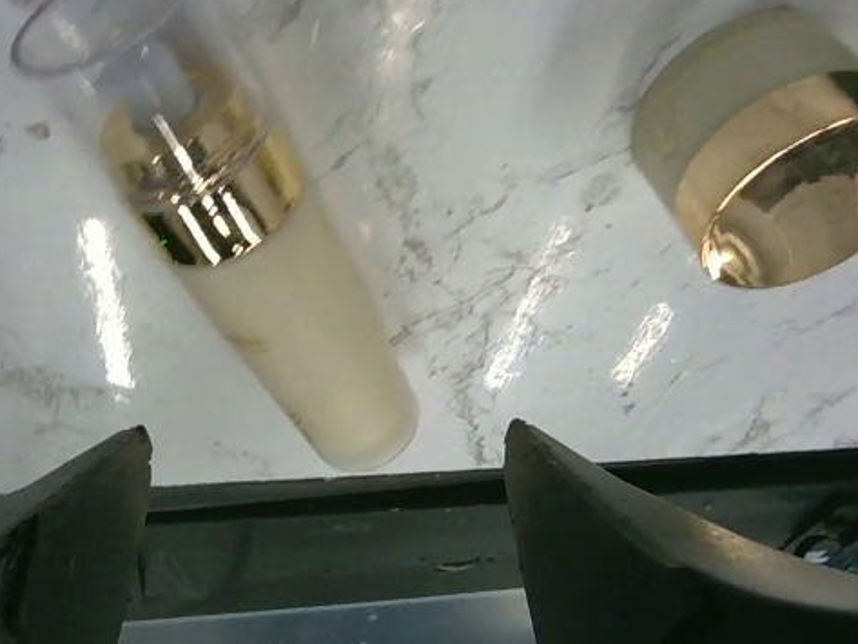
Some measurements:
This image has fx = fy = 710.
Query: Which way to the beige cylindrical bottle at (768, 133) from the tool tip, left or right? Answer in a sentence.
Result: Relative to the end effector, the beige cylindrical bottle at (768, 133) falls on the right.
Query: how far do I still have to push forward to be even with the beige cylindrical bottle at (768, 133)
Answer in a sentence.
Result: The forward distance from the fingertips along the gripper's pointing direction to the beige cylindrical bottle at (768, 133) is 2.4 inches.
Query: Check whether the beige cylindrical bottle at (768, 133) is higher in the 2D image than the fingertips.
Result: Yes.
